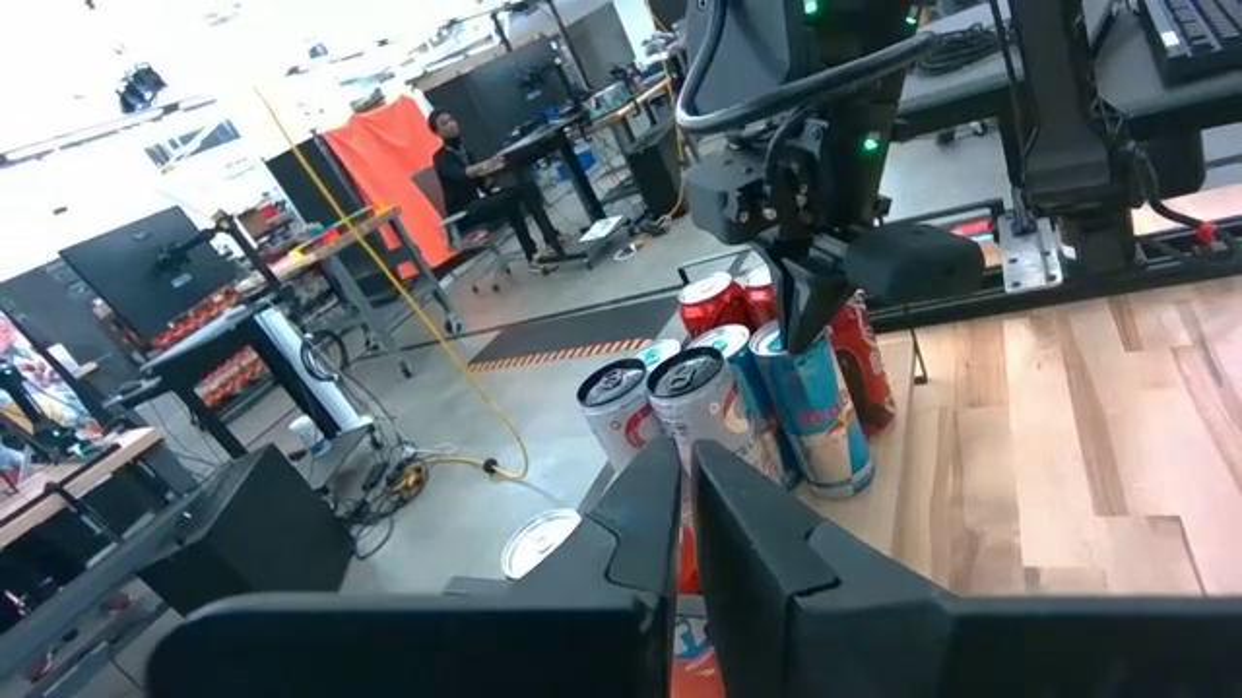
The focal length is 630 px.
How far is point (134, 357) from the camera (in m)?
2.72
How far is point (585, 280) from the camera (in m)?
4.28
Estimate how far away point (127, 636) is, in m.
2.34
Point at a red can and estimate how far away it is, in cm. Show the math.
Location: (713, 299)
Edge pixels: (680, 314), (743, 296)
Size in pixels = sqrt((743 - 680)**2 + (314 - 296)**2) = 66 px
Actual size ~ 6.1 cm
Depth = focal length * actual size / size in pixels = 630 * 6.1 / 66 = 58.2 cm
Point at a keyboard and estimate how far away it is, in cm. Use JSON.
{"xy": [1196, 31], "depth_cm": 78.5}
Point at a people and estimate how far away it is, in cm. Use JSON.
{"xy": [490, 204], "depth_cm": 456.4}
